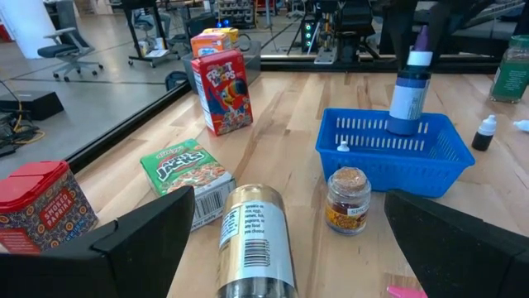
A crop window starts centred on the image; to move it farther from the green carton at 180,165, should it slide right or left?
[A] right
[B] left
A
To centre the blue basket at 416,164 in a zoomed-in view, which direction should the image itself be dragged, right or left?
[A] left
[B] right
A
Would cropping away the left half of this picture keep the blue basket at 416,164 in view?
[A] no
[B] yes
B
